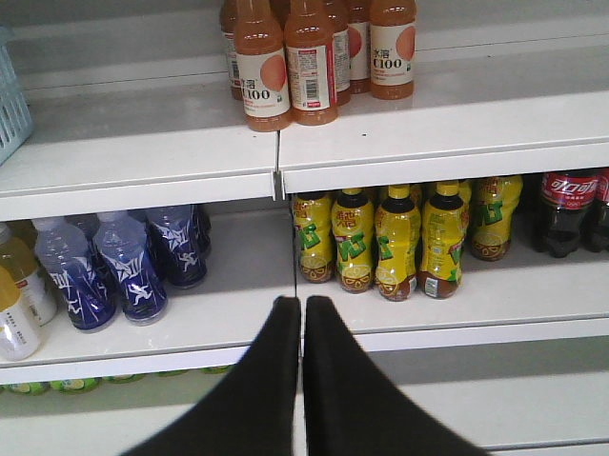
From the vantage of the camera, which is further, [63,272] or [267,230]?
[267,230]

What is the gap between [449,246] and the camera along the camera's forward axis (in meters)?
0.696

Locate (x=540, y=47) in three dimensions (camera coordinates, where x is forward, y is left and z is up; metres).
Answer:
(0.809, -0.406, 0.312)

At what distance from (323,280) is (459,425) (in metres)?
0.363

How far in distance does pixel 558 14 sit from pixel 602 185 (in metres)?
0.295

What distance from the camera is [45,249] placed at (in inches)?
26.98

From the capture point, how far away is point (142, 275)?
0.732 meters

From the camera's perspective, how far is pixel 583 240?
2.711ft

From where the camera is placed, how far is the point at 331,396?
2.94 inches

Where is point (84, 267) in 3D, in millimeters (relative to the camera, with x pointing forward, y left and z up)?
(716, 332, -59)

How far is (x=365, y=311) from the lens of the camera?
29.80 inches

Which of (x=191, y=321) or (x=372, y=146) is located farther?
(x=191, y=321)

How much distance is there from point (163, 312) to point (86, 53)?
45.9cm

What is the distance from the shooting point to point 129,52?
2.623 feet

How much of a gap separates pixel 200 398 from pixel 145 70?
2.089ft

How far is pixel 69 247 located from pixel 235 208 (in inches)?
15.09

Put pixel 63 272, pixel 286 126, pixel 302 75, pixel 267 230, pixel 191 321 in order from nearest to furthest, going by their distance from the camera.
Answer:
pixel 302 75 → pixel 286 126 → pixel 63 272 → pixel 191 321 → pixel 267 230

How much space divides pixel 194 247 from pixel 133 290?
0.430ft

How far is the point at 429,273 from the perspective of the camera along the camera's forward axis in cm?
74.0

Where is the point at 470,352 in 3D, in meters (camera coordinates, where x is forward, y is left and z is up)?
(0.979, -0.339, -0.255)

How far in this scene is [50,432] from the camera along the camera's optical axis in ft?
3.021

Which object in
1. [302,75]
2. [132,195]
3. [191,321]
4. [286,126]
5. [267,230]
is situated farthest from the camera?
[267,230]
